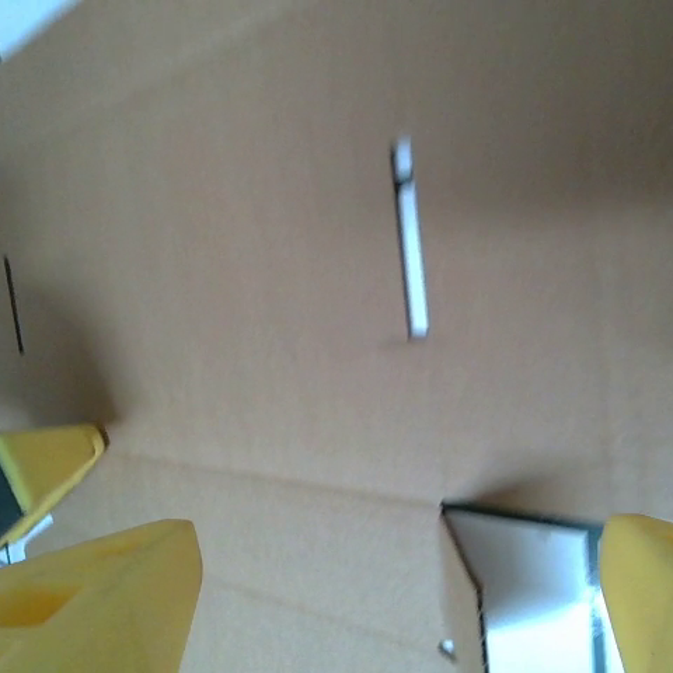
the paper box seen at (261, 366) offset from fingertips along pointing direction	4.6 in
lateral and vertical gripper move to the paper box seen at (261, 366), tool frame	left 2.0 in; down 1.2 in
